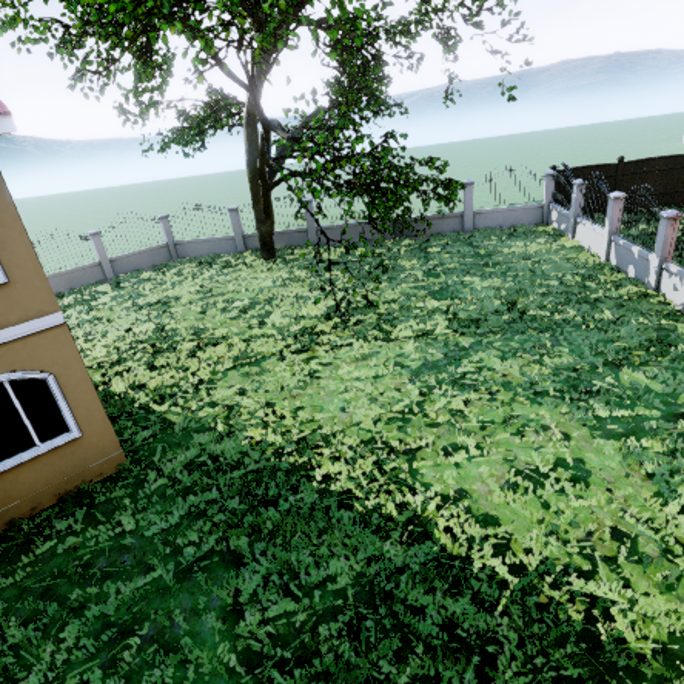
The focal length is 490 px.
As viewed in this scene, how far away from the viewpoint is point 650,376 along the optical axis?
10768 millimetres

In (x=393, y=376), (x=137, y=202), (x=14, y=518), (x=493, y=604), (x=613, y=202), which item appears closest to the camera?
(x=493, y=604)

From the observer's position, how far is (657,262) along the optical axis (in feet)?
47.4

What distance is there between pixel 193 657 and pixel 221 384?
7.83m

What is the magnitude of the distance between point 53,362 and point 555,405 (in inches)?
385

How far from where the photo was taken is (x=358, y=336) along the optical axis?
14459 millimetres

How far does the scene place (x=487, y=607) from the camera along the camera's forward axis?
6.29 m

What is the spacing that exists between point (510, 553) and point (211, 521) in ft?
16.2

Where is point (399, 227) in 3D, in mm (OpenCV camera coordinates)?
(2800, -5396, 24551)

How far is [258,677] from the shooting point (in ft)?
18.7

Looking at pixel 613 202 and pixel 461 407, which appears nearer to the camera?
pixel 461 407

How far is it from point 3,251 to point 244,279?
536 inches

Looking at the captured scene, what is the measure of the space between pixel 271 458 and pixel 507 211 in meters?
19.1

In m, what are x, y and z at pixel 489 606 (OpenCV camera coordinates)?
(2.01, 3.61, 6.31)

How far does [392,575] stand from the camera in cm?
691

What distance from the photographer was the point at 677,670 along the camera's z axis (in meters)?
5.25

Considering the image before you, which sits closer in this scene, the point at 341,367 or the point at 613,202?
the point at 341,367

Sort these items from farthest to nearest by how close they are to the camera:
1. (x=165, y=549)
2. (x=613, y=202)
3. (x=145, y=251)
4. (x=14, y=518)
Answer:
(x=145, y=251) > (x=613, y=202) > (x=14, y=518) > (x=165, y=549)

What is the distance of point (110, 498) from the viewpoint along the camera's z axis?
922 cm

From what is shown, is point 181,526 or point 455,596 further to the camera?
point 181,526

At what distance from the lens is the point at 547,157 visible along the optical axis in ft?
158

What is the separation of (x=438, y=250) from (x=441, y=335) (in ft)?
29.8

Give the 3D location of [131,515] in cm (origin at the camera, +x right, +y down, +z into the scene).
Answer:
(-381, 316, 869)
